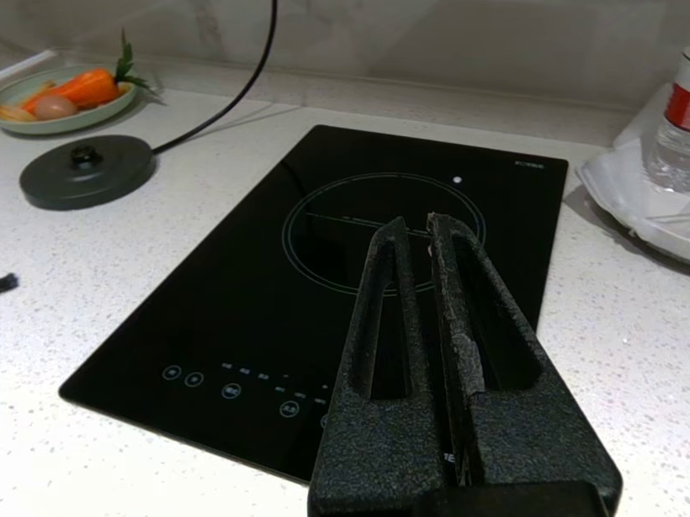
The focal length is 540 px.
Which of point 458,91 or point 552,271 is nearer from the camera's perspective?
point 552,271

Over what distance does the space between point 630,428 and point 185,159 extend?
537 millimetres

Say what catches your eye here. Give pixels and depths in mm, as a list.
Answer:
- hob (348, 246): 493 mm

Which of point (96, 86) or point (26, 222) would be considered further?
point (96, 86)

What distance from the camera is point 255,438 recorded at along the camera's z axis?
0.354 meters

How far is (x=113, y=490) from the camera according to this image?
0.341 meters

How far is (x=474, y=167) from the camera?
579 mm

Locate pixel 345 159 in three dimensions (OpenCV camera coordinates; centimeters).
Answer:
(0.1, -11.2, 61.3)

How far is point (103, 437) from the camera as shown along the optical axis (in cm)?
37.1

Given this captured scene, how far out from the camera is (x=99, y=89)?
74.8cm

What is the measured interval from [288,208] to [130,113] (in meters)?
0.351

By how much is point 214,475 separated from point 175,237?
0.260 meters

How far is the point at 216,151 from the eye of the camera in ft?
2.166

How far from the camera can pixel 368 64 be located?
681mm

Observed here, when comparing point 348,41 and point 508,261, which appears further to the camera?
point 348,41

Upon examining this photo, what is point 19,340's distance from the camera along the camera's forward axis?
0.446 m

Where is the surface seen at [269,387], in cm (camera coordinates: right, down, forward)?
(-5.2, 9.0, 38.3)

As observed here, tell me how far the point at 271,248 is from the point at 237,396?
0.523 ft
